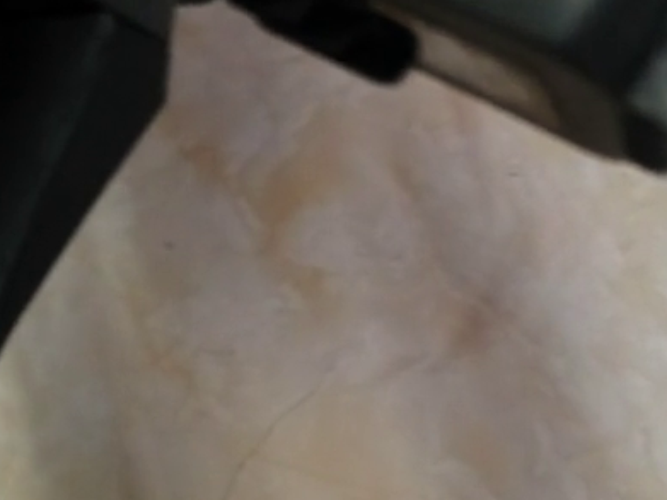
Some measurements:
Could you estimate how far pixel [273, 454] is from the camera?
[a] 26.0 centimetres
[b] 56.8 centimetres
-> a
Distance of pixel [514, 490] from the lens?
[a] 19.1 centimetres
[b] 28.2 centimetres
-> b
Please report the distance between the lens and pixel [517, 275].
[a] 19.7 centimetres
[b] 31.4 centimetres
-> b
